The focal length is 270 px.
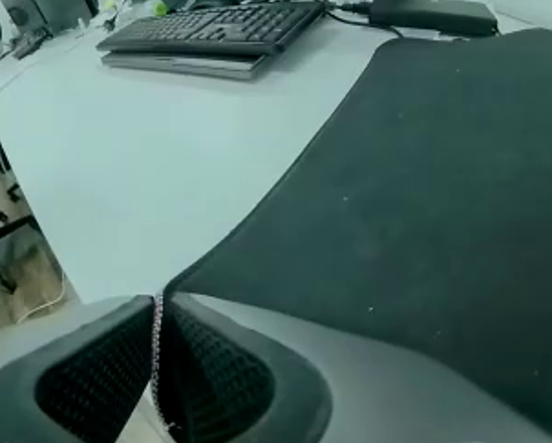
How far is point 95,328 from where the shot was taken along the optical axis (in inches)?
2.86

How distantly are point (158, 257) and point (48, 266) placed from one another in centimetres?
123.0

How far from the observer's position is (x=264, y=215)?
17.9 centimetres

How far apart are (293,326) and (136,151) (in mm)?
222

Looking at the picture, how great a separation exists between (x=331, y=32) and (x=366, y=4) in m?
0.090

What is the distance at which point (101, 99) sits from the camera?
1.032 feet

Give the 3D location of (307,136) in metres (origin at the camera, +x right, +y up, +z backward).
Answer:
(0.028, 0.068, -0.228)

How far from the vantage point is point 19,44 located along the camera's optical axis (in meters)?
1.017

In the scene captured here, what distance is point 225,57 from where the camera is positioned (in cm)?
28.7

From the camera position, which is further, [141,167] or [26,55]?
[26,55]

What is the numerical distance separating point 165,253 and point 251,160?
9.8 centimetres

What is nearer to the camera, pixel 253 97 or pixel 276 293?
pixel 276 293

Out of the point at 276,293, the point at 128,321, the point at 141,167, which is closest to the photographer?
the point at 128,321

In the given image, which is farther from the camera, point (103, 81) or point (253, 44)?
point (103, 81)

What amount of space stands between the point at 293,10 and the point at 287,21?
4.2 cm

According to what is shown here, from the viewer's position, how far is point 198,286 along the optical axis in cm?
15.4

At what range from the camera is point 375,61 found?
27.6 cm

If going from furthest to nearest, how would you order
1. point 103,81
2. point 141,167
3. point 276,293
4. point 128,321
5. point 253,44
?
point 103,81 → point 253,44 → point 141,167 → point 276,293 → point 128,321

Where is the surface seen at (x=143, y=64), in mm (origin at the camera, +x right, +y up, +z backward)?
(-193, 241, -345)

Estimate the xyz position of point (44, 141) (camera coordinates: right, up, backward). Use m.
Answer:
(-0.303, 0.097, -0.269)

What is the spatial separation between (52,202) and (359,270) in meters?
0.257

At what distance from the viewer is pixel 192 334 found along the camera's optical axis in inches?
3.68

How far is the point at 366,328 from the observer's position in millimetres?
151
